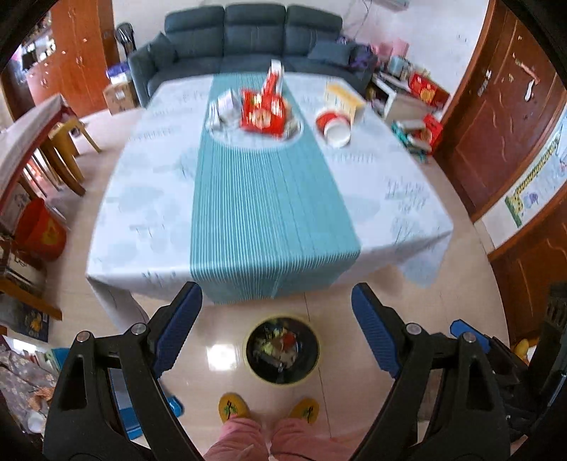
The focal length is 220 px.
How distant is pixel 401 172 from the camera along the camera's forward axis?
411 millimetres

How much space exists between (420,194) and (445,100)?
1876 mm

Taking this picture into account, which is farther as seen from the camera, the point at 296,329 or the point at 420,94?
the point at 420,94

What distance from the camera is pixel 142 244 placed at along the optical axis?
0.270 meters

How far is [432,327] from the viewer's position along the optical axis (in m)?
0.826

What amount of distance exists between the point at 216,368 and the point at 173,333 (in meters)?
0.815

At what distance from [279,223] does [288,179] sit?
9.1cm

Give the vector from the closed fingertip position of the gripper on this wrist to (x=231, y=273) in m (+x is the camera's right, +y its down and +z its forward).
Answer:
(-0.062, 0.028, 0.142)

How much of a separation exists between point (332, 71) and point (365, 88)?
374 millimetres

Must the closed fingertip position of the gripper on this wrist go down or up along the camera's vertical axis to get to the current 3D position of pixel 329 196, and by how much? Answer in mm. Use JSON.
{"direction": "up", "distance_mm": 81}

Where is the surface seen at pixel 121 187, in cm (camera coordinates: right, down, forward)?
(-29.0, -6.9, 31.9)

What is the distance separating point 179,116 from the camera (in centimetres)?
44.3

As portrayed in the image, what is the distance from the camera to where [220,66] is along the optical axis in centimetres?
141.4

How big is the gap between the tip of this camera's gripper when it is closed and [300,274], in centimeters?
18.6

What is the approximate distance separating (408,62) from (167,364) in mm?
2618

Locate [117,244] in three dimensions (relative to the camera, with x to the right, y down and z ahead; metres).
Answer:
(-0.247, 0.031, 0.263)

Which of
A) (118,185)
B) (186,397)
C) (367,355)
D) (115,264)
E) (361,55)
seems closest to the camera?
(115,264)

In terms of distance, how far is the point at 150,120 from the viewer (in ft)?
1.425

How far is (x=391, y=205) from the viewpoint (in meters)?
0.356

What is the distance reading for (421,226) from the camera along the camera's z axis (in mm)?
337

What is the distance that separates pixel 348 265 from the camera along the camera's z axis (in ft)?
1.052

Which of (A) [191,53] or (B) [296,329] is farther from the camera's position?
(A) [191,53]

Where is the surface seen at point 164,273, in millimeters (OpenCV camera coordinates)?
(-151, 64, 254)

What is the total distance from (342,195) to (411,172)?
21.0 centimetres

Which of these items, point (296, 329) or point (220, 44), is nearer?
point (296, 329)

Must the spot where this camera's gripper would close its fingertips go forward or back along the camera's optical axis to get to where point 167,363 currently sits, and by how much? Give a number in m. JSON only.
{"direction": "back", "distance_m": 0.056}

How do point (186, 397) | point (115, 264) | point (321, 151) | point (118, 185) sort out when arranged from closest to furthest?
point (115, 264) → point (118, 185) → point (321, 151) → point (186, 397)
